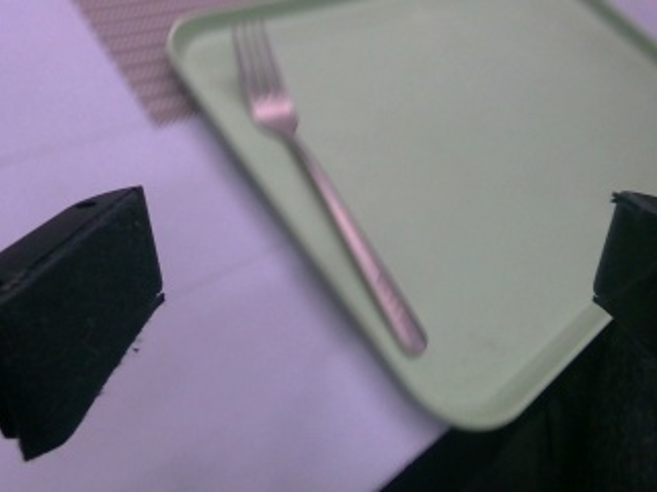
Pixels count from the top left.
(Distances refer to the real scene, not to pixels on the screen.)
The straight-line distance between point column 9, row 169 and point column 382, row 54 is 0.219 m.
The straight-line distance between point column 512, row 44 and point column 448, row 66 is 0.073 m.
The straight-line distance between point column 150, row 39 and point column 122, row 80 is 0.038 m.
